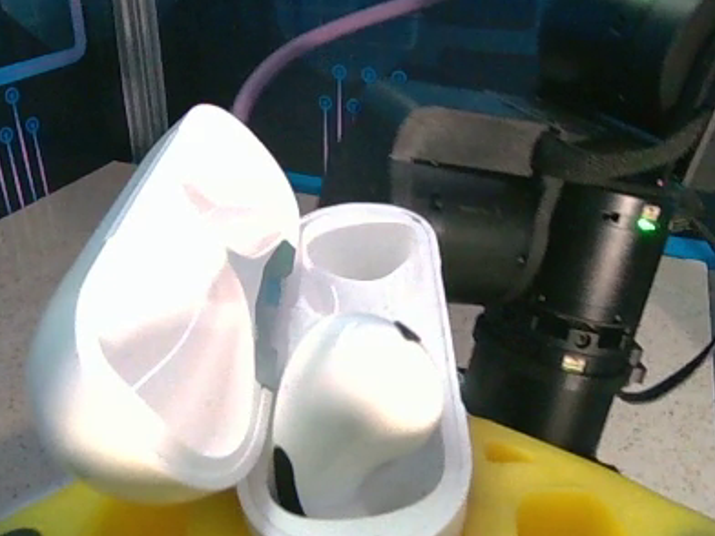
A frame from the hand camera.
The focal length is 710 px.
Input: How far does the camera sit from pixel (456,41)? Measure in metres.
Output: 0.73 metres.
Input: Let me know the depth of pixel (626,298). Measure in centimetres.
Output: 25 centimetres.
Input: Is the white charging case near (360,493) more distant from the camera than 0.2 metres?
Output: No.
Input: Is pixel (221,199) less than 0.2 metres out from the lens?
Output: Yes.
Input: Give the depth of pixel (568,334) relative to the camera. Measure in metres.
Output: 0.25 metres.
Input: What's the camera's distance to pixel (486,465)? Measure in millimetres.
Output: 74 millimetres.
